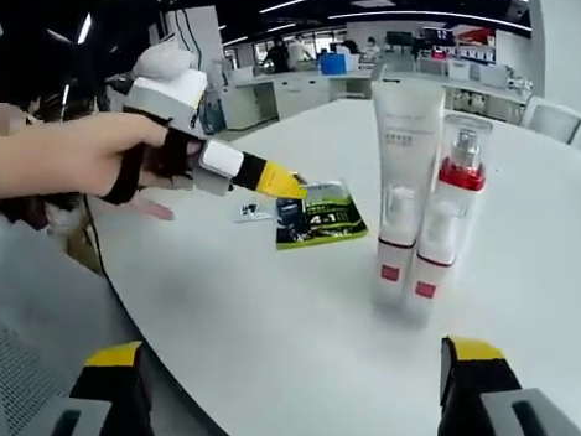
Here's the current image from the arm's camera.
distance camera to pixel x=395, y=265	18.9 centimeters
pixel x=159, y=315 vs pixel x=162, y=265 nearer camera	pixel x=159, y=315
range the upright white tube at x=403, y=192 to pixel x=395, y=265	5.9 centimeters
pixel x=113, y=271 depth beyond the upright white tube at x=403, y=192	16.5 centimeters
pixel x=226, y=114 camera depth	353.7 centimeters
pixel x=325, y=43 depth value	470.0 centimeters
